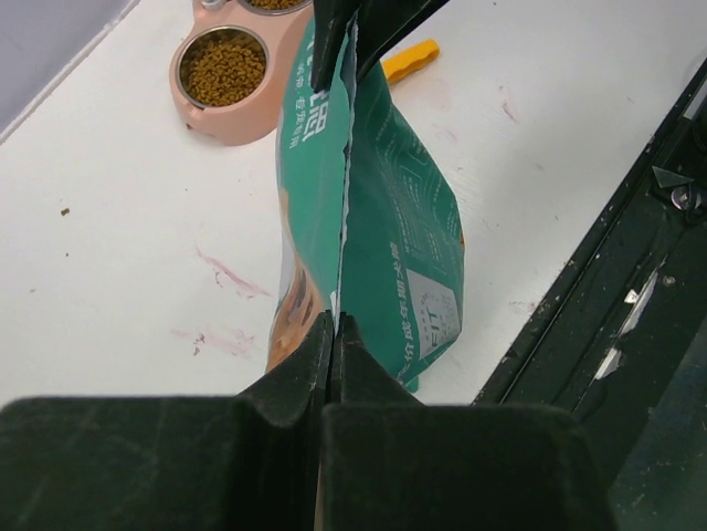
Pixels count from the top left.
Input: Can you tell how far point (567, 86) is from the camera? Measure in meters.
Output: I'd estimate 0.54 meters.
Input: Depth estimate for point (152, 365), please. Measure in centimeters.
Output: It's 50 centimeters away.
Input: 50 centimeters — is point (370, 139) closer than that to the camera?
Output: Yes.
